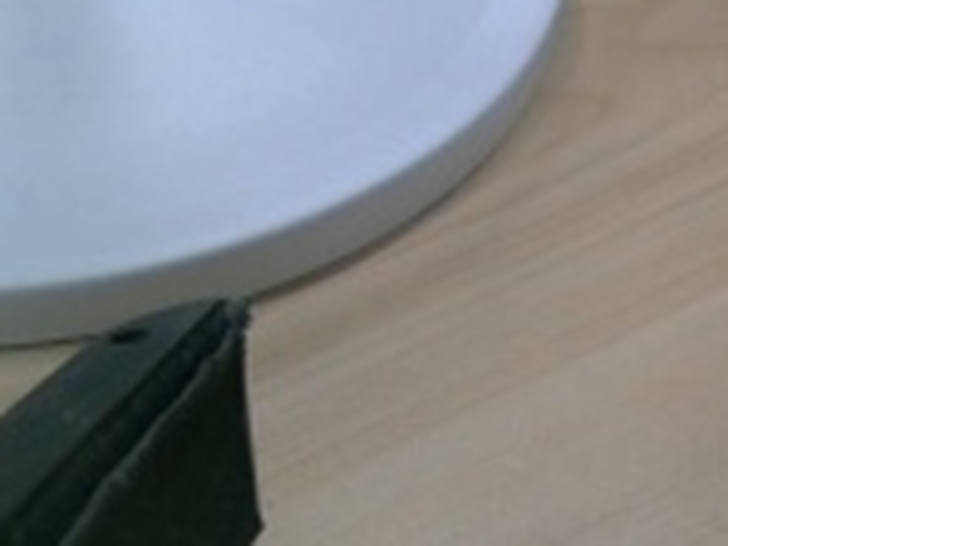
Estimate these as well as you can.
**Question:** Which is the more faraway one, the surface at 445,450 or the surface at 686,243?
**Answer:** the surface at 686,243

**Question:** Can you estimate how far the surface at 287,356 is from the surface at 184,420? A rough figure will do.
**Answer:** about 3 in

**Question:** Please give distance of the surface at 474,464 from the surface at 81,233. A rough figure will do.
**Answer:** about 3 in

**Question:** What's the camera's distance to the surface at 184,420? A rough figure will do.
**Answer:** about 3 in

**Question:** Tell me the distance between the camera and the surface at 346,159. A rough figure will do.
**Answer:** about 7 in

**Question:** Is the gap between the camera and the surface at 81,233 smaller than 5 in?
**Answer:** no

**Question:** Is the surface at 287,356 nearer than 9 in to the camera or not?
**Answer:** yes

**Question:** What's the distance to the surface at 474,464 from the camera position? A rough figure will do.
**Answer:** about 6 in

